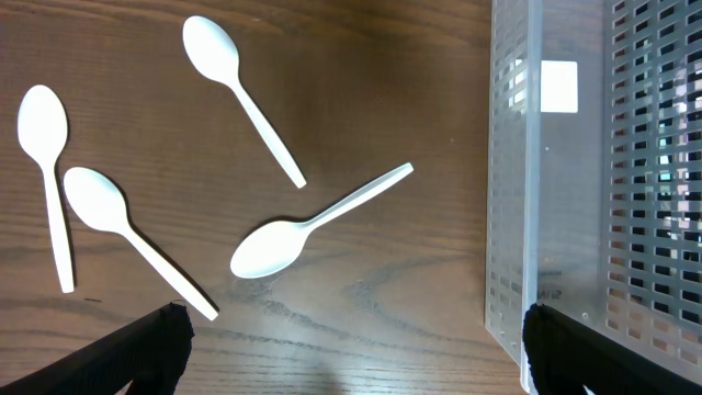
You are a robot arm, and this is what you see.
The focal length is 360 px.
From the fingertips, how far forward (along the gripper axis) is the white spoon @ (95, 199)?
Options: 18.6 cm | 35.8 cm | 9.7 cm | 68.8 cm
18.6 cm
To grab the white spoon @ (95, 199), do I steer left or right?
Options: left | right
left
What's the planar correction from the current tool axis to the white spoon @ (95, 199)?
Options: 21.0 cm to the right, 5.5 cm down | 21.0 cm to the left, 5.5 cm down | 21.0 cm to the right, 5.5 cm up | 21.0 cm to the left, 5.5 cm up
21.0 cm to the left, 5.5 cm down
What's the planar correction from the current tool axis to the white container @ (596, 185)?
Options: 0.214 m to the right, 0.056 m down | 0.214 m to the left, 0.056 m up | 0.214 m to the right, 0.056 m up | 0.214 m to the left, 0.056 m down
0.214 m to the right, 0.056 m down
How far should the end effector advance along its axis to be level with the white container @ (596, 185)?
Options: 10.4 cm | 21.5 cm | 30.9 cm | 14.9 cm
21.5 cm
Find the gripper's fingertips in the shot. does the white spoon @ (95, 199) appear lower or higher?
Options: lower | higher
higher
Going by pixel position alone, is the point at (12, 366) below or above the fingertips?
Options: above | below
below
